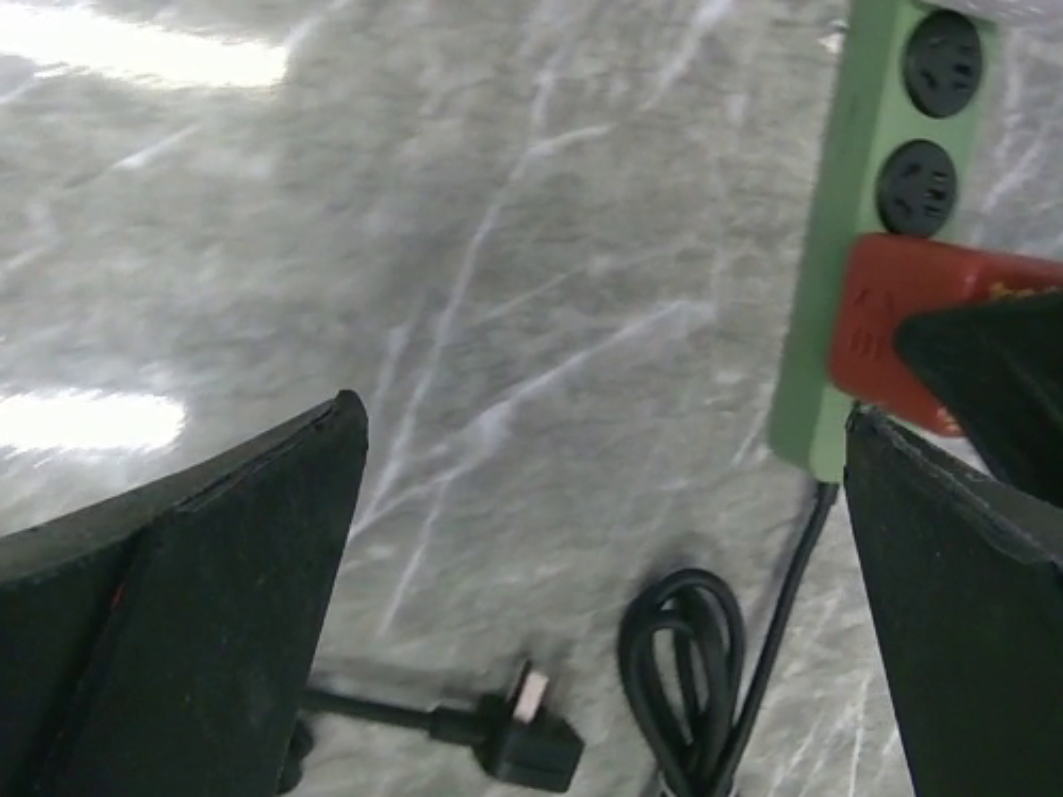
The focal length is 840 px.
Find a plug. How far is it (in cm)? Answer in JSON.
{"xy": [533, 746], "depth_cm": 28.3}
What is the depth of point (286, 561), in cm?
11.6
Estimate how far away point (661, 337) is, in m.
0.305
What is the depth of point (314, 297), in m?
0.256
